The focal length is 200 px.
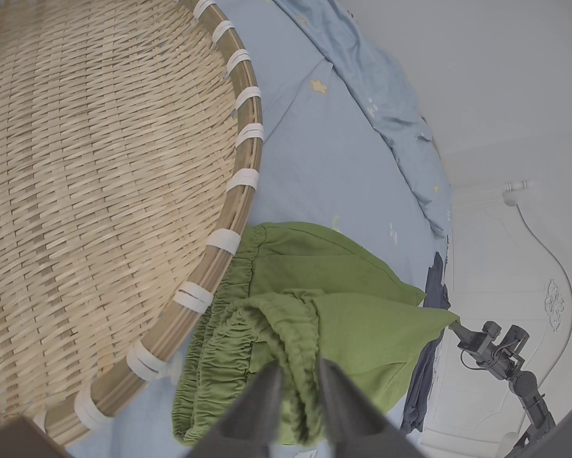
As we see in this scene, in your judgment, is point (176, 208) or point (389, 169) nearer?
point (176, 208)

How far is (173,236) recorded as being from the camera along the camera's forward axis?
0.110m

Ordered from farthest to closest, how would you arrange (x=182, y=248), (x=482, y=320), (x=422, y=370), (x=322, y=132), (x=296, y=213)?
(x=482, y=320) → (x=422, y=370) → (x=322, y=132) → (x=296, y=213) → (x=182, y=248)

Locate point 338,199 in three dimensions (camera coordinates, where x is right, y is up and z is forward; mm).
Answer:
(72, 41, 270)

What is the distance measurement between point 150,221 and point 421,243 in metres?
0.652

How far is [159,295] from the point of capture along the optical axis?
89mm

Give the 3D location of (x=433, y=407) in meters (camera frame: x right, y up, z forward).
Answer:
(0.647, -0.764, 0.533)

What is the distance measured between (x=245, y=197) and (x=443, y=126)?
5.703ft

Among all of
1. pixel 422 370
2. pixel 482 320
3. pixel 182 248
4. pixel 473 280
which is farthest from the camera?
pixel 473 280

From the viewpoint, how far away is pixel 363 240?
11.64 inches

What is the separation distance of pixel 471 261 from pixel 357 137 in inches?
38.37

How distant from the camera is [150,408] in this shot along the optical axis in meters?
0.091

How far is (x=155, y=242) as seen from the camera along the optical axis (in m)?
0.108

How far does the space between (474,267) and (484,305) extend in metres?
0.200

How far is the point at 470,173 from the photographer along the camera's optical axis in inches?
42.13

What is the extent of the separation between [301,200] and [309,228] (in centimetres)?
3.9

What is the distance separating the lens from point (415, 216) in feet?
1.743

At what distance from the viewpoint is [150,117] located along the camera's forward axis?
0.374ft

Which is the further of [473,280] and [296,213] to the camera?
[473,280]

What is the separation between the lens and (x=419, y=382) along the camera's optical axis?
415 mm

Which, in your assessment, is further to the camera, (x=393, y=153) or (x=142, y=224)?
(x=393, y=153)

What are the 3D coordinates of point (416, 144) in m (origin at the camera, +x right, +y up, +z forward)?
(0.357, 0.248, 0.483)
